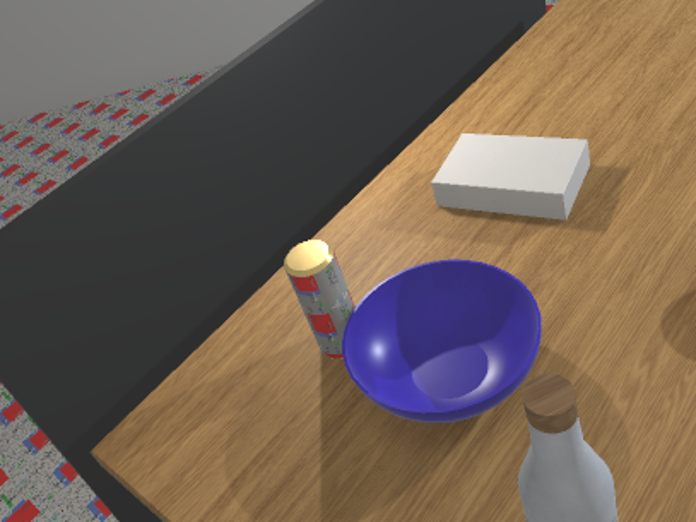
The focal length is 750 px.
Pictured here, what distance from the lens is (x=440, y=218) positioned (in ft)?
3.133

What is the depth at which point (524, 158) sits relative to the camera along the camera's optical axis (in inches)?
36.69

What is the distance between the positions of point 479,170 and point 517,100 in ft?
0.743

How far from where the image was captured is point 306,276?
0.741 metres

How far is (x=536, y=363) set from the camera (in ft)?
2.469

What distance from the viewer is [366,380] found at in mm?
752

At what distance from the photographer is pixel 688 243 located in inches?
31.99

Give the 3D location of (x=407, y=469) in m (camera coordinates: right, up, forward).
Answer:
(0.055, -0.191, 0.705)

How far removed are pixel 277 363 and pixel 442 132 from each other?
1.478ft

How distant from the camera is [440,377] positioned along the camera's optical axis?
767mm

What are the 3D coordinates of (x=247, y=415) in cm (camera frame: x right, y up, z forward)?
(-10.7, -16.3, 80.4)

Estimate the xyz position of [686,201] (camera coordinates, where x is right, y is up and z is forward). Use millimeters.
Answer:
(384, 69, 859)

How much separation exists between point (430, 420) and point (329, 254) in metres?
0.187

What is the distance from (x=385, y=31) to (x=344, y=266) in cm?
51.7

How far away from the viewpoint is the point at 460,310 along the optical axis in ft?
2.657

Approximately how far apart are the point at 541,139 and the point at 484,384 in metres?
0.361

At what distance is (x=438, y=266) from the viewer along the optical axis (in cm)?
80.7

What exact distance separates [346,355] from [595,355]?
0.792 feet
